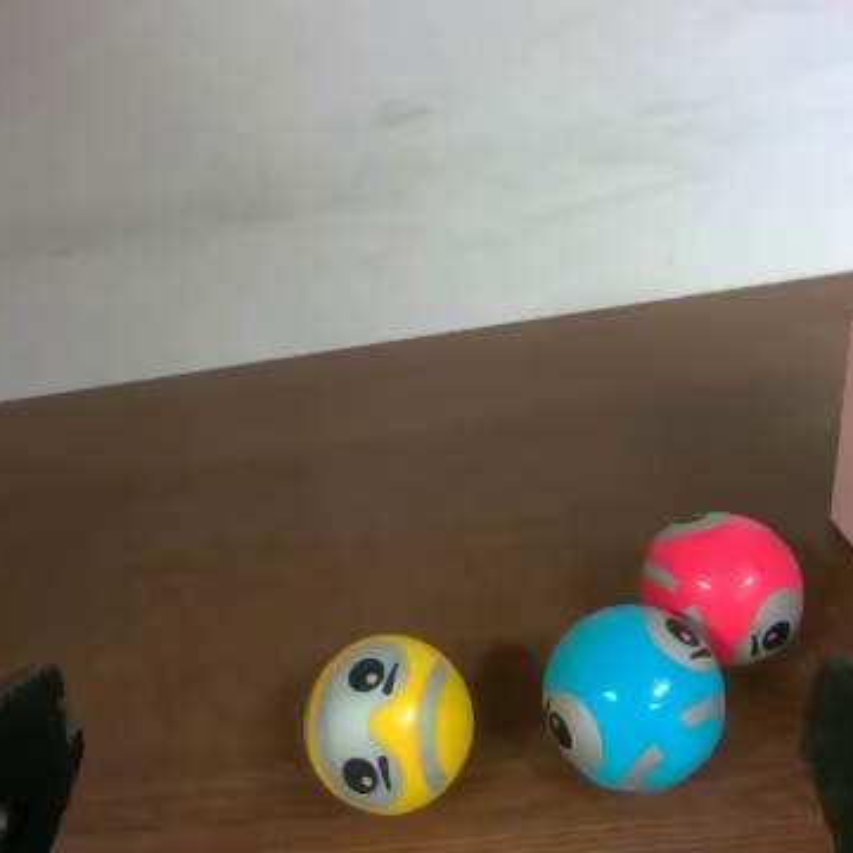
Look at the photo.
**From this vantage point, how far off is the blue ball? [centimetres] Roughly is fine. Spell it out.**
Twenty-three centimetres

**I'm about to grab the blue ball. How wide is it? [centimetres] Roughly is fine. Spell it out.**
Six centimetres

